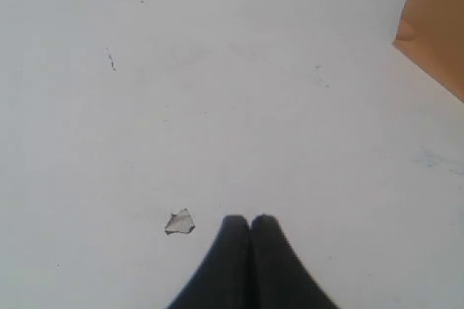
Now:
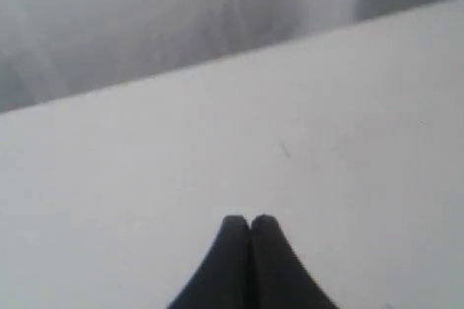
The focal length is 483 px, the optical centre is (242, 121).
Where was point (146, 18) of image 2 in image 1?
out of view
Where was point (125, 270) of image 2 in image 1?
out of view
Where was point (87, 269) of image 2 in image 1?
out of view
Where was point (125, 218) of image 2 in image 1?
out of view
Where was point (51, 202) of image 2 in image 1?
out of view
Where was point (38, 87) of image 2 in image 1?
out of view
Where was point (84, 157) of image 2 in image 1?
out of view
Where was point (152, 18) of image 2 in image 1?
out of view
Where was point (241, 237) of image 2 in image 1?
on the gripper
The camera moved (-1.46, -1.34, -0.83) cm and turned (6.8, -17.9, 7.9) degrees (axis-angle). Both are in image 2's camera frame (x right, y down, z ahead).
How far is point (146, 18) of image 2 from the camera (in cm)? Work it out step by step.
Same point in image 1: out of view, so can't triangulate
Estimated depth ≈ 56.7 cm
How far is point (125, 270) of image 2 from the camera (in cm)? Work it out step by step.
Same point in image 1: out of view, so can't triangulate
Estimated depth ≈ 33.8 cm
